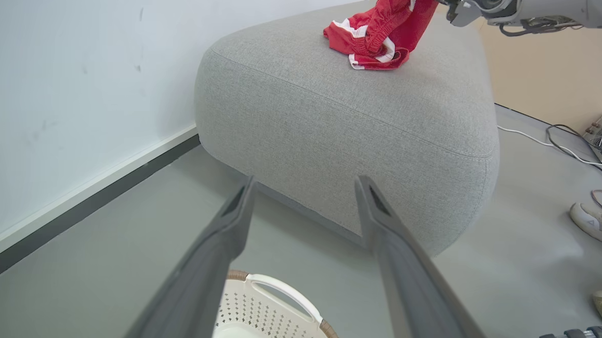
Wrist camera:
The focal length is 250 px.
Estimate how far from the lens the garment at [379, 32] is. Roughly is fine. Answer: Roughly 37 cm
hey which is further back, the surface at [523, 272] or the white wall at [78, 82] Answer: The surface at [523, 272]
So how far away from us is the sofa at [344, 113] in this picture? Roughly is fine. Answer: Roughly 36 cm
